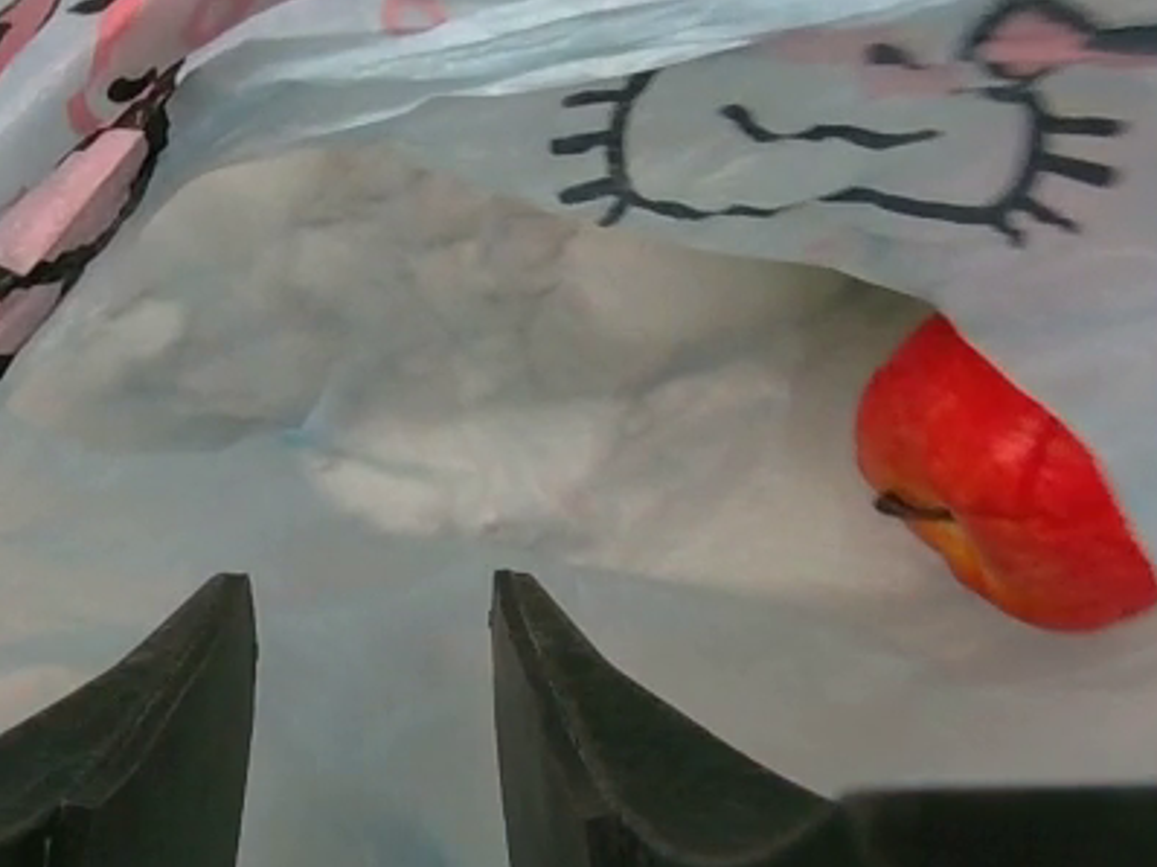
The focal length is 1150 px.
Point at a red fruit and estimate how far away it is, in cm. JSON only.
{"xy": [998, 487], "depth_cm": 18.9}
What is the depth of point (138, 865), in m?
0.089
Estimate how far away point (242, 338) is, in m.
0.266
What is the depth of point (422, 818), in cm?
24.6
